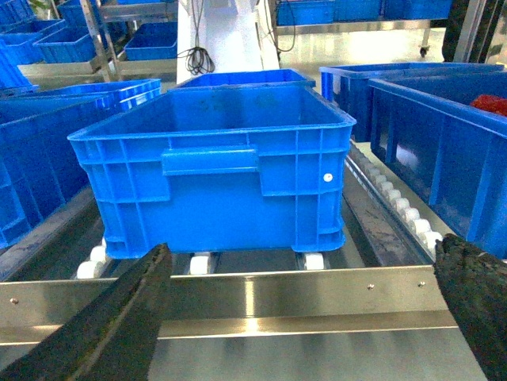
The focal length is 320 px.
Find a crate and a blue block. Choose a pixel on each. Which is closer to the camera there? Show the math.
Crate: at (238, 171), depth ≈ 34.0 cm
Blue block: at (442, 144), depth ≈ 45.3 cm
Compare the depths: 34.0 < 45.3
Closer: crate
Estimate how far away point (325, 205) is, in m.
0.381
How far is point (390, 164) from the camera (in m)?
0.681
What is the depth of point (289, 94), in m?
0.736
